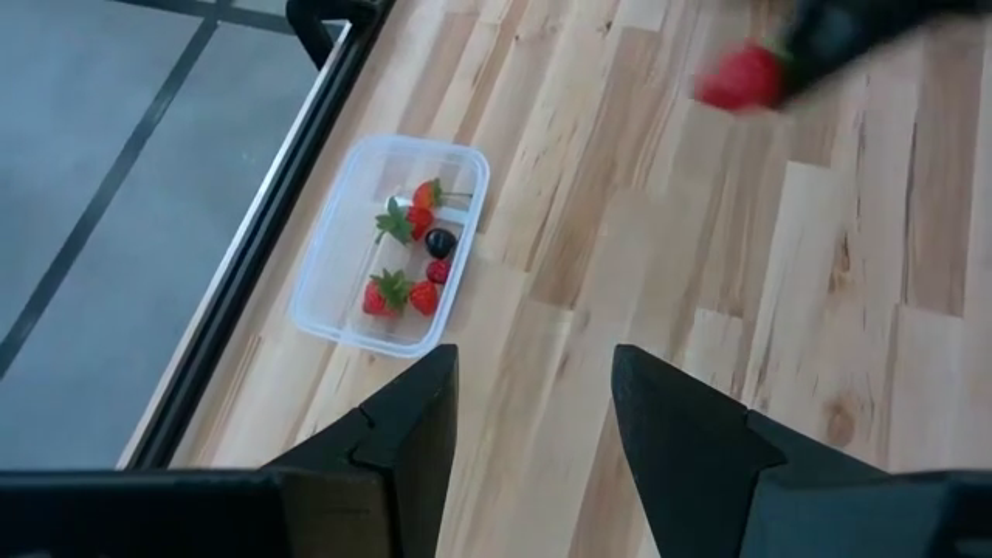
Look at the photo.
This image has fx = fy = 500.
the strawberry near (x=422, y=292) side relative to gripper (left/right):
left
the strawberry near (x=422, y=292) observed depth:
41.0 cm
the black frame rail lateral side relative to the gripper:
left
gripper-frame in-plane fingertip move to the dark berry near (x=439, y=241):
6.3 cm to the left / 5.7 cm down
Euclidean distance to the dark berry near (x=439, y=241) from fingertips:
32.9 cm
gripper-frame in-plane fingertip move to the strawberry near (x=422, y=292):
7.4 cm to the left / 9.1 cm down
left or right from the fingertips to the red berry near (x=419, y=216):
left
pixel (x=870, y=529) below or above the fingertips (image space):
below
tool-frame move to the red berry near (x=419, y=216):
8.1 cm to the left / 3.9 cm down / 33.5 cm forward
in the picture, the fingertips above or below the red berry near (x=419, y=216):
below
